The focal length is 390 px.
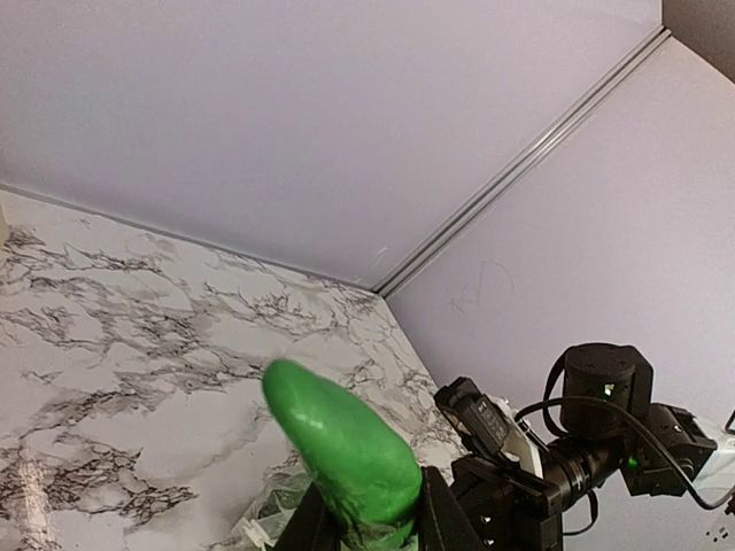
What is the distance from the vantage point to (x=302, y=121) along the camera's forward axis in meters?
0.462

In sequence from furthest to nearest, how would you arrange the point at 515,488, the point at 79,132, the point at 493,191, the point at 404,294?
1. the point at 404,294
2. the point at 493,191
3. the point at 79,132
4. the point at 515,488

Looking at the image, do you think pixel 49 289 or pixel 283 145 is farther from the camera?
pixel 283 145

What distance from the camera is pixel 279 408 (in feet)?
0.200

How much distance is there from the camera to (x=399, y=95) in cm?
50.2

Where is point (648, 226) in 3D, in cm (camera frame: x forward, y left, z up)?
(60.6, -52.1, 10.8)

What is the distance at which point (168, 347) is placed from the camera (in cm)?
34.2

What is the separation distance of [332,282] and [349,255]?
6.3cm

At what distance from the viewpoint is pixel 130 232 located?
1.299 ft

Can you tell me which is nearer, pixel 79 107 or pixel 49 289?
pixel 49 289

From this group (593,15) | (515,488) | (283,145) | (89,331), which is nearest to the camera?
(515,488)

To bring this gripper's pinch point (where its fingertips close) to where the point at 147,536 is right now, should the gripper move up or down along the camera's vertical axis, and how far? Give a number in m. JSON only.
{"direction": "down", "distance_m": 0.128}

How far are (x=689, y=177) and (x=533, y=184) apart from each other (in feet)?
1.110

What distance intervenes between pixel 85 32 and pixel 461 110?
1.761 ft

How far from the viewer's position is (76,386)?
0.238 metres

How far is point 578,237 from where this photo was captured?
0.687 metres

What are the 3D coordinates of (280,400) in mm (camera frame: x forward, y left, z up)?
(61, 16, -19)

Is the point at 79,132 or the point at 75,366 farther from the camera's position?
the point at 79,132

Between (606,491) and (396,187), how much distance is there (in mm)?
687

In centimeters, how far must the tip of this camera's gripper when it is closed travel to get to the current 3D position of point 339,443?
3.9

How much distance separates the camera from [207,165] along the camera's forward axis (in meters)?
0.438

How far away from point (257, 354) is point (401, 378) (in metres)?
0.302

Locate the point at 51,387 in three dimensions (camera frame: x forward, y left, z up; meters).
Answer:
(0.218, 0.248, -0.080)

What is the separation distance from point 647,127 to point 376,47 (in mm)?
599

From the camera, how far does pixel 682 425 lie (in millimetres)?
251

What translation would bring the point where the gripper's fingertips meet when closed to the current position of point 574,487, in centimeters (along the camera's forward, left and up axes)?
(14.0, -14.7, -9.8)

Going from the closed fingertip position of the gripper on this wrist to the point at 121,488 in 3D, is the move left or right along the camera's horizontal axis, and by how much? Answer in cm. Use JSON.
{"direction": "left", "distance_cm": 18.6}
